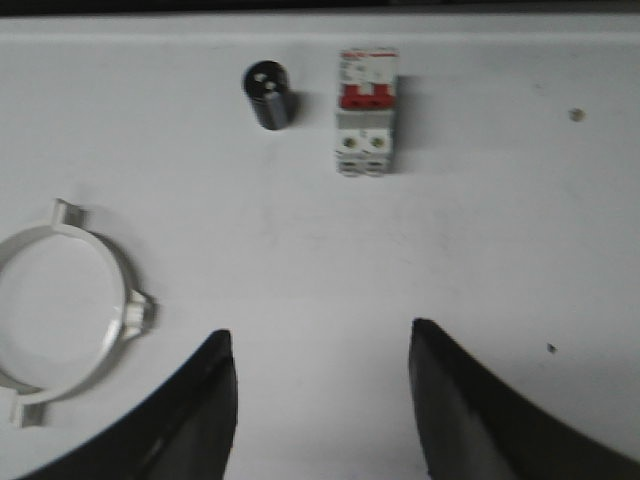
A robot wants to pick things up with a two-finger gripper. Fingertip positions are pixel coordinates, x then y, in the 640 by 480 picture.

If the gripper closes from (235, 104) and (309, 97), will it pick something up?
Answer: Yes

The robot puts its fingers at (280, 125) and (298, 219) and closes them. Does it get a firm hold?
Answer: No

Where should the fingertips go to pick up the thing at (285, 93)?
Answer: [[237, 114], [306, 92]]

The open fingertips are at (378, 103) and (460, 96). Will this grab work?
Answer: No

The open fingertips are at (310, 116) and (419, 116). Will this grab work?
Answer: Yes

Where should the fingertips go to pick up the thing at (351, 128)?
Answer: [[321, 110], [409, 113]]

